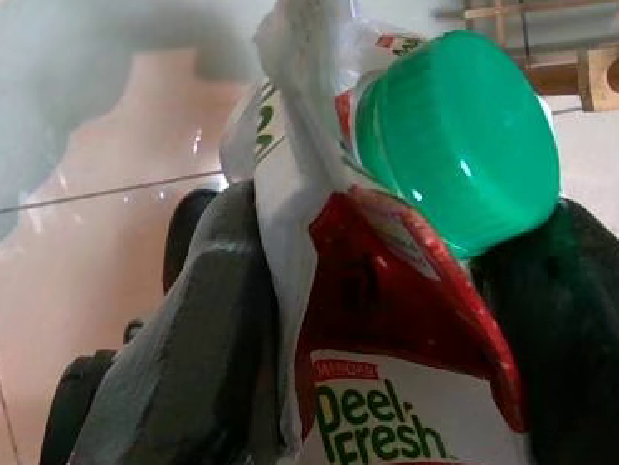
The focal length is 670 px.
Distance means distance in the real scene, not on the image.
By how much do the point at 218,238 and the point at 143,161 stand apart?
58.2 centimetres

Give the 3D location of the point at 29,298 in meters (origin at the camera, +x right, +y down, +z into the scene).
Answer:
(-0.267, 0.061, 0.653)

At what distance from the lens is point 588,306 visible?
0.067 meters

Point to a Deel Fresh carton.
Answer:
(377, 359)

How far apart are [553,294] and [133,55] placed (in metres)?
0.599

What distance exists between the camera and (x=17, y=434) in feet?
2.217

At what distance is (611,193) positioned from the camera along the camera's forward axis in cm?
68.0

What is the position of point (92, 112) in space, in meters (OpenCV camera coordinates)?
(-0.203, -0.112, 0.621)

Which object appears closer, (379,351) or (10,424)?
(379,351)

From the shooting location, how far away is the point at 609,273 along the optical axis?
2.67 inches

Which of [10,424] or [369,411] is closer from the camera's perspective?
[369,411]

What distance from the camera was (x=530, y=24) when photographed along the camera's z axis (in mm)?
639

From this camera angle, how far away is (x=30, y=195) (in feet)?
2.069

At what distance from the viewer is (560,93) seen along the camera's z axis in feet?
1.529

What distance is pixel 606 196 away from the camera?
0.680 m

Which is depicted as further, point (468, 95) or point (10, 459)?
point (10, 459)

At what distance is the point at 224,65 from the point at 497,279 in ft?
1.893

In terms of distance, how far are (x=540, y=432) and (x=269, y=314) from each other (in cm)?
3.6
